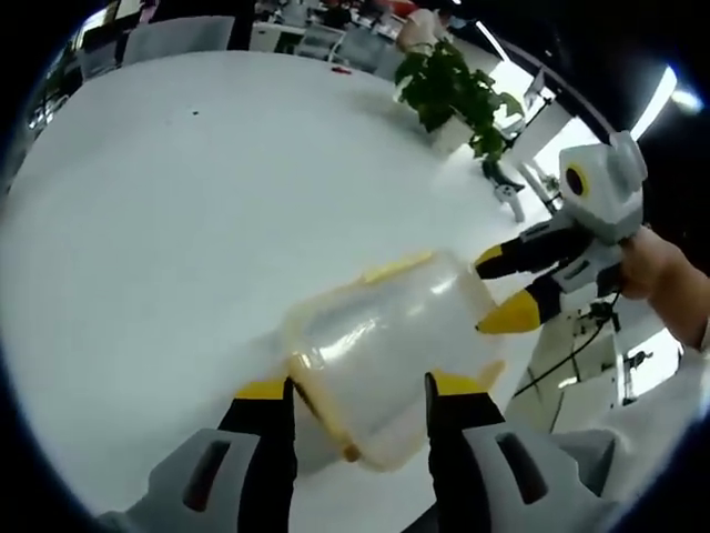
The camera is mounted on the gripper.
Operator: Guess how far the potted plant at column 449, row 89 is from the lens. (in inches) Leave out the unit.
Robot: 15.6
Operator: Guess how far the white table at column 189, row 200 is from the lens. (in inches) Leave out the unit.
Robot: 7.3
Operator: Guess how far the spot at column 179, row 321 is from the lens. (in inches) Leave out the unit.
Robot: 5.4
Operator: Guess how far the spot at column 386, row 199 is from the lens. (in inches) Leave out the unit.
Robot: 12.7
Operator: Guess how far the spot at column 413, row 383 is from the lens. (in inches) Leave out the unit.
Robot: 7.4
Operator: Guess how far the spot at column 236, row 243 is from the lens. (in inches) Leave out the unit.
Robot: 7.5
